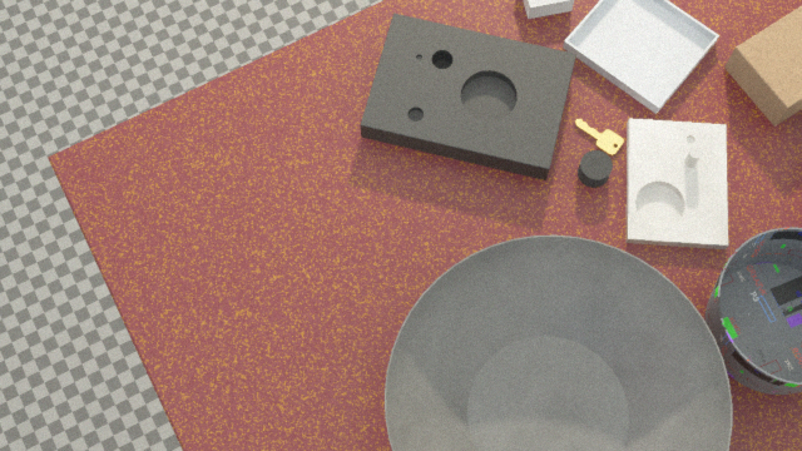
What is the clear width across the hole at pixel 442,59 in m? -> 0.018
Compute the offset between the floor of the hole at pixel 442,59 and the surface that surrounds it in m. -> 0.018
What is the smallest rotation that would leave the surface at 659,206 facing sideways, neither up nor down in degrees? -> 90
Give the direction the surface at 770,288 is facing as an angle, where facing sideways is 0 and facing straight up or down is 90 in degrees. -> 90
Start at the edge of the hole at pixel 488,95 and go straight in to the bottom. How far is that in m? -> 0.011
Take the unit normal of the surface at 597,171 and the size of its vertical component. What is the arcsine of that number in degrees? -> 90
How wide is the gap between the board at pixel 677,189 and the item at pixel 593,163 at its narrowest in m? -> 0.015
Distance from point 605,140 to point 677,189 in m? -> 0.073
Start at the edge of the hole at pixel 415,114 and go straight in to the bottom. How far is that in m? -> 0.006
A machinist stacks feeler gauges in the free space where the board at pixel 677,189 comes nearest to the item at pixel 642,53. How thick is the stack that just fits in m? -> 0.010
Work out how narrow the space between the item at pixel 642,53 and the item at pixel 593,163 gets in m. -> 0.065
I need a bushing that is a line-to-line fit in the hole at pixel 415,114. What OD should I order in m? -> 0.013
